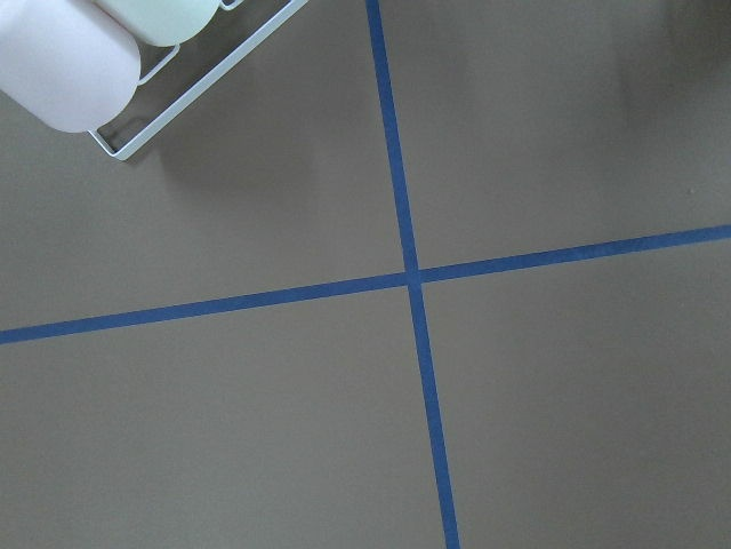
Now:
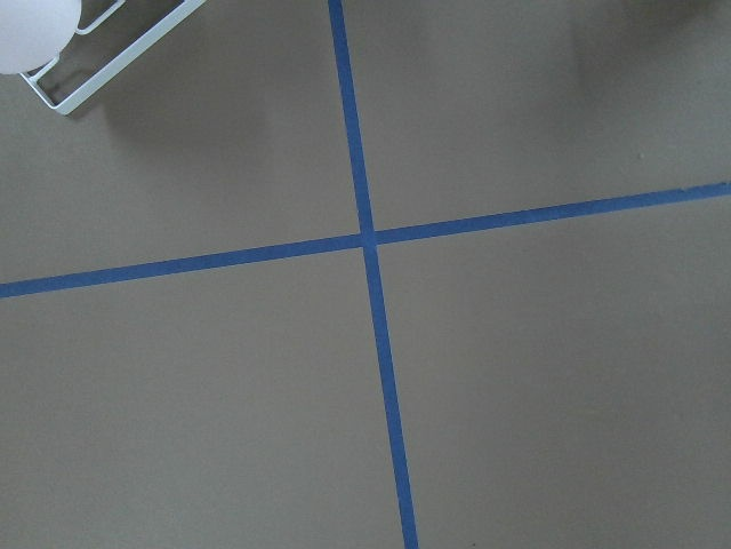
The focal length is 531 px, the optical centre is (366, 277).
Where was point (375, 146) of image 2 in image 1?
[419, 186]
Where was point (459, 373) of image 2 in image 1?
[505, 410]
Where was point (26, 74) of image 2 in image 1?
[87, 123]
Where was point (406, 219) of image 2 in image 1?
[450, 257]
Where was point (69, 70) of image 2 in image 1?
[127, 118]
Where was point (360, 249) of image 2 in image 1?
[405, 287]
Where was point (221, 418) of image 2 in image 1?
[270, 451]
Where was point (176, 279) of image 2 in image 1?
[228, 317]
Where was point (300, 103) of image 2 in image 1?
[346, 145]
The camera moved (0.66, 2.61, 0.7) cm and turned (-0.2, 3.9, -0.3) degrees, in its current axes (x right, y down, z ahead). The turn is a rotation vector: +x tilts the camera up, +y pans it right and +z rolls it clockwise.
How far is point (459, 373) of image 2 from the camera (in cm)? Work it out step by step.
Same point in image 1: (505, 410)
Lens distortion: small
Corrected for the turn = (505, 410) rotated by (0.2, -3.9, 0.3) degrees = (466, 407)
Parallax in y = 407 - 373 = 34 px
Pixels from centre = 407 - 277 = 130 px
Depth = (focal length · move down - pixels from centre · move ahead) / parallax = (531 · 2.61 - 130 · 0.7) / 34 = (1385.91 - 91) / 34 = 1294.91 / 34 = 38.1 cm
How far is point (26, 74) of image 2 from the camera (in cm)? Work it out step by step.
Same point in image 1: (87, 123)
Lens distortion: small
Corrected for the turn = (87, 123) rotated by (0.2, -3.9, 0.3) degrees = (40, 113)
Parallax in y = 113 - 74 = 39 px
Pixels from centre = 113 - 277 = -164 px
Depth = (focal length · move down - pixels from centre · move ahead) / parallax = (531 · 2.61 - (-164) · 0.7) / 39 = (1385.91 - (-114.8)) / 39 = 1500.71 / 39 = 38.5 cm
